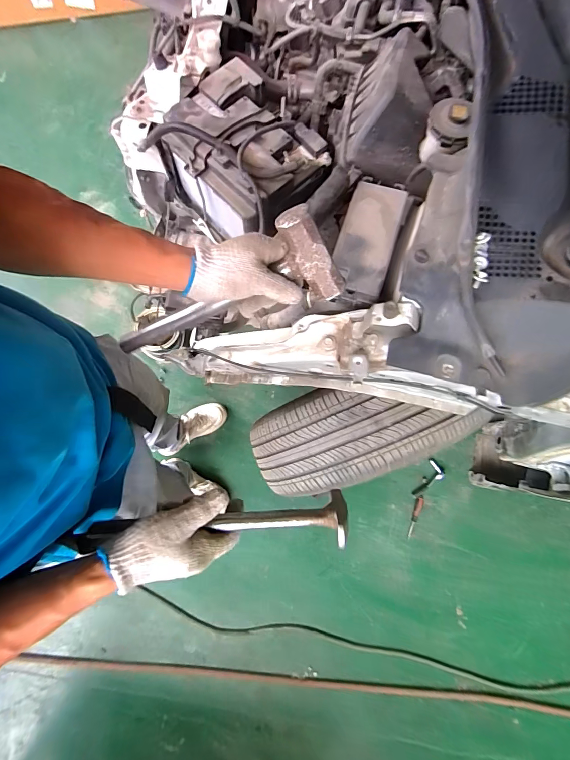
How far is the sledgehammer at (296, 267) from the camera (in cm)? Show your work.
Opposite edges: (121, 349), (327, 249)
Physical size across the line of sight ≈ 29.2 cm
Size in pixels = √((327 - 121)² + (349 - 249)²) = 229 px
Focal length ≈ 360 px
Distance from the camera = focal length × physical size / size in pixels = 360 × 29.2 / 229 = 45.9 cm
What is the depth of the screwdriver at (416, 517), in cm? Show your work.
Opposite edges: (419, 496), (410, 537)
Physical size across the line of sight ≈ 15.0 cm
Size in pixels = √((419 - 410)² + (537 - 496)²) = 42 px
Distance from the camera = focal length × physical size / size in pixels = 360 × 15.0 / 42 = 128.6 cm
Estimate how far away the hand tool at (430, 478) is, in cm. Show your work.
Opposite edges: (436, 459), (415, 497)
Physical size across the line of sight ≈ 15.5 cm
Size in pixels = √((436 - 415)² + (497 - 459)²) = 43 px
Distance from the camera = focal length × physical size / size in pixels = 360 × 15.5 / 43 = 129.8 cm
